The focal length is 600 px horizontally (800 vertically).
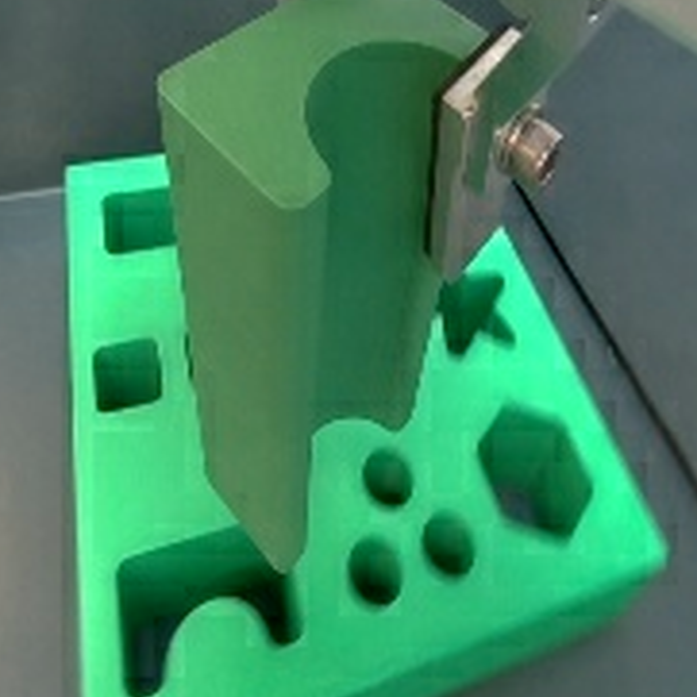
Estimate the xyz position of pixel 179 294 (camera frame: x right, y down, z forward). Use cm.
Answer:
(-8.0, -1.9, 28.6)

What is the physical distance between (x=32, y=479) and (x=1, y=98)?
17.7 cm

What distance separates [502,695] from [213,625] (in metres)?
0.13

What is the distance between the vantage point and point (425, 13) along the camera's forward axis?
0.13 meters

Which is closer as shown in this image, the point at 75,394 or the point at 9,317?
the point at 75,394

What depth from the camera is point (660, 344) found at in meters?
0.36

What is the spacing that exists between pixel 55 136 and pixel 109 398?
0.16 meters

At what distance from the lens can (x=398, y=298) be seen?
16.8 cm

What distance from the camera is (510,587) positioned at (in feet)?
0.79

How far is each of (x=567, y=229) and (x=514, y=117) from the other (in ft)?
1.05

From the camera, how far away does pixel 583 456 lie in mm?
275

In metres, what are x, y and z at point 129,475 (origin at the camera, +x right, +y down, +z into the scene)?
(-0.086, 0.037, 0.240)

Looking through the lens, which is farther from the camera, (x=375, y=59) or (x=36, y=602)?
(x=36, y=602)

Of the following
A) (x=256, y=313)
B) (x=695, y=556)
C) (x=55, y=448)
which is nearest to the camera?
(x=256, y=313)

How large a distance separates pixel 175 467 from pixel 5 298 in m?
0.16

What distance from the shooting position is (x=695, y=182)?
0.36 metres

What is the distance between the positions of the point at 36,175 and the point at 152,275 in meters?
0.14

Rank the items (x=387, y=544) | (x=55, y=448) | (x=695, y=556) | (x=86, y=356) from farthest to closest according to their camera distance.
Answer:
(x=695, y=556) > (x=55, y=448) > (x=86, y=356) > (x=387, y=544)

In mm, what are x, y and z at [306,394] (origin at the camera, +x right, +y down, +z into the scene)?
(-10, 8, 137)

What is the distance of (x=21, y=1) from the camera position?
0.33m

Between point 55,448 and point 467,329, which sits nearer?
point 55,448

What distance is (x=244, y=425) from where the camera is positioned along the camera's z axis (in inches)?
5.97

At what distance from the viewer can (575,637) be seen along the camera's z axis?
28.1 cm
